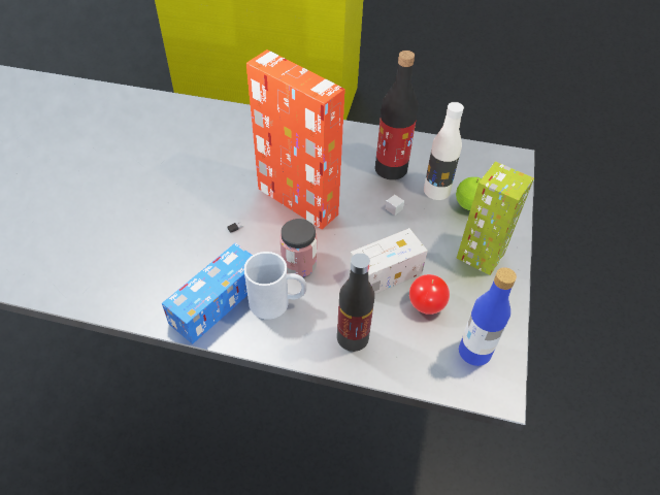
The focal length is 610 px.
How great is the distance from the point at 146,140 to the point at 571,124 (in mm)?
1959

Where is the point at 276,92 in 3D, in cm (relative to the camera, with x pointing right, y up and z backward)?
(-9.7, 28.4, -111.3)

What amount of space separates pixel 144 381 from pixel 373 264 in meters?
1.048

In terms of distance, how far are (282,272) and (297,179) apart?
0.702ft

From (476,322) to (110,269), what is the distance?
721mm

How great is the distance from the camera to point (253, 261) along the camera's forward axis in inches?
44.09

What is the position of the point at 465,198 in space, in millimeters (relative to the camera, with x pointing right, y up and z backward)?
(287, 104, -1304)

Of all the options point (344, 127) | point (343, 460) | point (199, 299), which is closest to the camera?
point (199, 299)

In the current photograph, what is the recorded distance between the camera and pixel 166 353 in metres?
1.935

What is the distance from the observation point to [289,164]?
4.038ft

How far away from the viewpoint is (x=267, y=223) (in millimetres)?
1310

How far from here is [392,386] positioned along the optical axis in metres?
1.074

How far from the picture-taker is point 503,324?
1.005 meters

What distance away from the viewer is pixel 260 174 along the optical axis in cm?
133.0

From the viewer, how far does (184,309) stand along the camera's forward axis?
1079mm

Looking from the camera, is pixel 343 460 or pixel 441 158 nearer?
pixel 441 158

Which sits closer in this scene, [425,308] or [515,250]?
[425,308]
